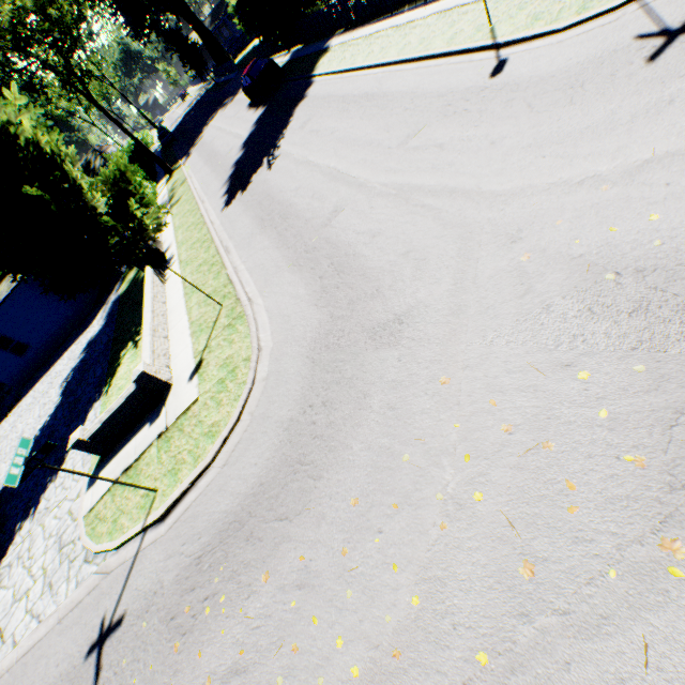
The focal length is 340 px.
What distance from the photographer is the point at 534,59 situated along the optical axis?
715cm

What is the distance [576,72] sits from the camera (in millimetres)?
6188

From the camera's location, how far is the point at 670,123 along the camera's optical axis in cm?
459

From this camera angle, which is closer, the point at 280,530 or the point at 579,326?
the point at 579,326

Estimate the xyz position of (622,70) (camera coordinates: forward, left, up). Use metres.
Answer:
(5.57, -4.55, 4.43)

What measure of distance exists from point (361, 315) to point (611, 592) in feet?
15.4

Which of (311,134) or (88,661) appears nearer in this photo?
(88,661)

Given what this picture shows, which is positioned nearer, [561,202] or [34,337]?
[561,202]

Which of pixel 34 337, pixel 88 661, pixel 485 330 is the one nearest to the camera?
pixel 485 330

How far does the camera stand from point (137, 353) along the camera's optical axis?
40.2ft

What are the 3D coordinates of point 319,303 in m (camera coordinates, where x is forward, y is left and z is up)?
(7.22, 0.49, 0.82)

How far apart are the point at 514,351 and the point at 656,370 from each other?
1.32 meters

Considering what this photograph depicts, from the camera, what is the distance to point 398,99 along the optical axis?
33.5 feet

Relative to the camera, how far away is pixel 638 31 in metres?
5.80

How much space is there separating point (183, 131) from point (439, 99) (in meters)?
48.5

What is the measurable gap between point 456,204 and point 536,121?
201cm

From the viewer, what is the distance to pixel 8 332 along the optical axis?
19.9 meters

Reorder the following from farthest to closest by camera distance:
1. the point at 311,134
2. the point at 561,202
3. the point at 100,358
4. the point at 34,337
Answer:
1. the point at 34,337
2. the point at 100,358
3. the point at 311,134
4. the point at 561,202

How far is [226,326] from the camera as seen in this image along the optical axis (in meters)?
9.01

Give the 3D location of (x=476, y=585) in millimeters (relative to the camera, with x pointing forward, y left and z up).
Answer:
(3314, -1300, -2356)

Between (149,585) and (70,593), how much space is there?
112 inches

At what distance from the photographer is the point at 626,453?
10.4 feet

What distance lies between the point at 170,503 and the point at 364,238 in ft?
21.8
